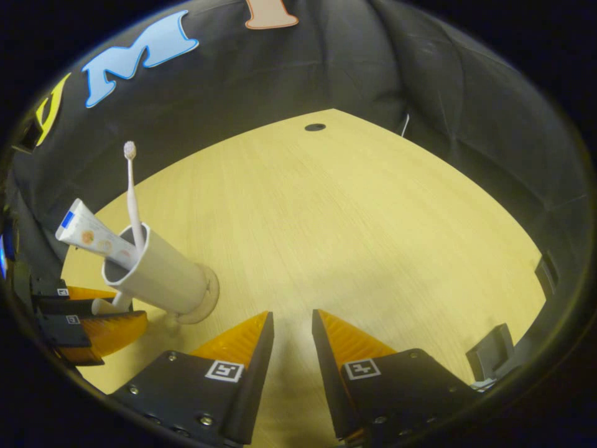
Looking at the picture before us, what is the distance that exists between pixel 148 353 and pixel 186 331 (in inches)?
3.15

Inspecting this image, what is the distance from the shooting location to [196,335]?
169mm

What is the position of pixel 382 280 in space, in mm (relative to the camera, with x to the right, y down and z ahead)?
(84, 61, 184)

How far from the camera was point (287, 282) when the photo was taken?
202 mm

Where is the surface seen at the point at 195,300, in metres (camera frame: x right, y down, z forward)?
(-0.108, 0.089, 0.182)

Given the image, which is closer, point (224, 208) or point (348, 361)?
point (348, 361)

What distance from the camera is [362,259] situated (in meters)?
0.204

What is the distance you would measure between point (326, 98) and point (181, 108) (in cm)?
38.9

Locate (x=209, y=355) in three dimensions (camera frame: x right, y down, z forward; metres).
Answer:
(-0.045, 0.075, 0.077)

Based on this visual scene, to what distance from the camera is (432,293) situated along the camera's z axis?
0.530 ft

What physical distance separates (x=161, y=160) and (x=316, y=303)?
556mm

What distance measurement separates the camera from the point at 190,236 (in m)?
0.271

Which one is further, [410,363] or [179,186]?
[179,186]

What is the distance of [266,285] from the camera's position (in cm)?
20.2

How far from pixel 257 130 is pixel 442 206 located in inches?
18.45

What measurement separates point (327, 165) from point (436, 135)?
1.147 ft

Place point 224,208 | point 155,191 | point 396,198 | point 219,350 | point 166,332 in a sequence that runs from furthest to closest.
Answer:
1. point 155,191
2. point 224,208
3. point 396,198
4. point 166,332
5. point 219,350

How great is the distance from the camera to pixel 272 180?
0.319 meters

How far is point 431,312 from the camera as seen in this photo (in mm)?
149

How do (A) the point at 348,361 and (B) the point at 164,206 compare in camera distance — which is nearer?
(A) the point at 348,361

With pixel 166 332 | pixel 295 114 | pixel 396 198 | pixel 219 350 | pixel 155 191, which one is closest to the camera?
pixel 219 350

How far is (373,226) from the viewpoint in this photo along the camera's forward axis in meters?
0.228

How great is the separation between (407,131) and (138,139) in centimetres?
72.7
